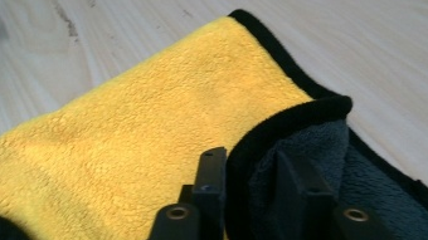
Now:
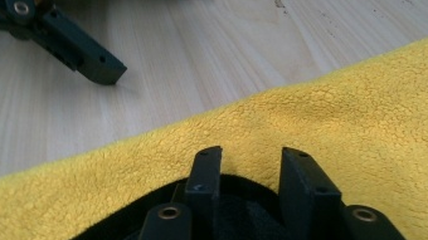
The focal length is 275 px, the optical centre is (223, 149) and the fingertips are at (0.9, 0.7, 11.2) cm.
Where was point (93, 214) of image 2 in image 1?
out of view
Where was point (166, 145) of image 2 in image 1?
out of view
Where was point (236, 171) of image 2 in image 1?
out of view
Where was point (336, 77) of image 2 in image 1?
[75, 102]
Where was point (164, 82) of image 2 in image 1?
out of view
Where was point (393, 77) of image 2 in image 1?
[119, 91]
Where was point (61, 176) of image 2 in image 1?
out of view
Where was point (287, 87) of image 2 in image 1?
[31, 120]
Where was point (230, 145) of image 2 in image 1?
out of view
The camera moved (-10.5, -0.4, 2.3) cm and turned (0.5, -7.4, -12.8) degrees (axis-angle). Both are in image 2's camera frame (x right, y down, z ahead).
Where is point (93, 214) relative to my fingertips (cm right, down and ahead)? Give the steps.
Same point in image 1: out of view, so can't triangulate
Depth ≈ 8.5 cm
Right of the camera = (x - centre x) · depth / focal length = (93 - 223) · 8.5 / 275 = -4.0 cm
Down from the camera = (y - centre y) · depth / focal length = (214 - 149) · 8.5 / 275 = 2.0 cm
From the fingertips = (right, down, depth) - fingertips = (-4.0, 2.0, 8.5) - (0.9, 0.7, 11.2) = (-4.9, 1.3, -2.7) cm
If I closed now, would that point be between the fingertips? maybe
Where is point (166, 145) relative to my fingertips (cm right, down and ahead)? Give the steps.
Same point in image 1: out of view, so can't triangulate
Depth ≈ 11.6 cm
Right of the camera = (x - centre x) · depth / focal length = (166 - 223) · 11.6 / 275 = -2.4 cm
Down from the camera = (y - centre y) · depth / focal length = (145 - 149) · 11.6 / 275 = -0.2 cm
From the fingertips = (right, down, depth) - fingertips = (-2.4, -0.2, 11.6) - (0.9, 0.7, 11.2) = (-3.3, -0.9, 0.4) cm
If I closed now, would that point be between the fingertips? maybe
